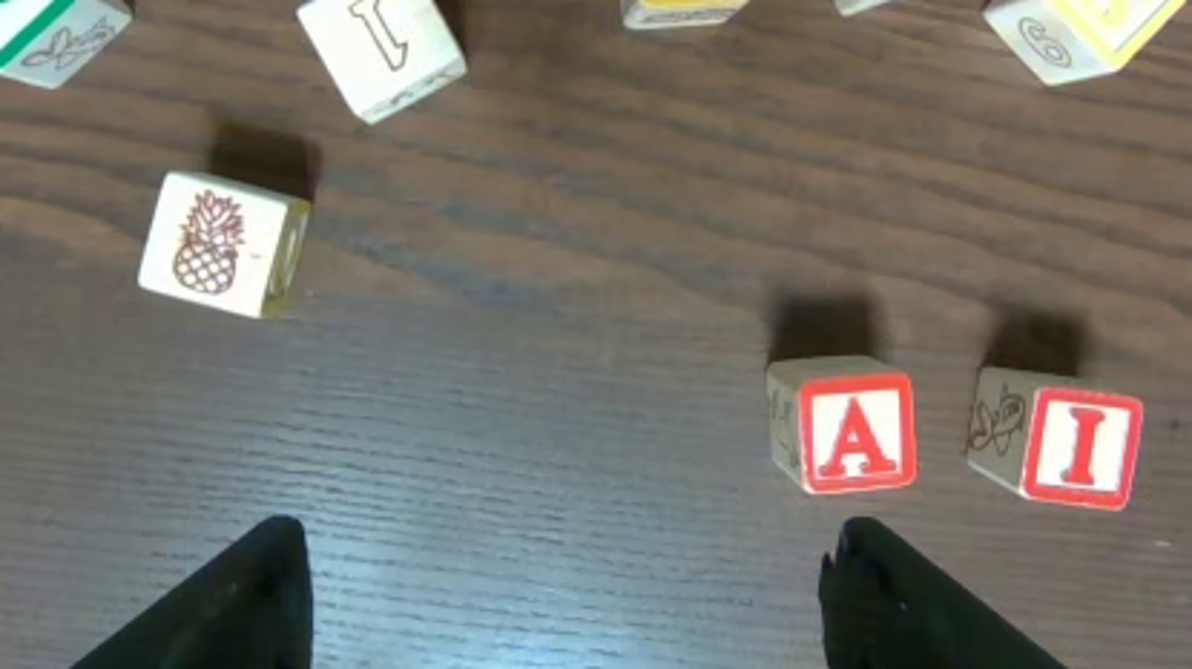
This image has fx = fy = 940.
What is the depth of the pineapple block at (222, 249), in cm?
23.1
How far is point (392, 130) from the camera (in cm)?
25.6
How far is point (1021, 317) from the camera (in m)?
0.27
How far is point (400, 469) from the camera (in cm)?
26.0
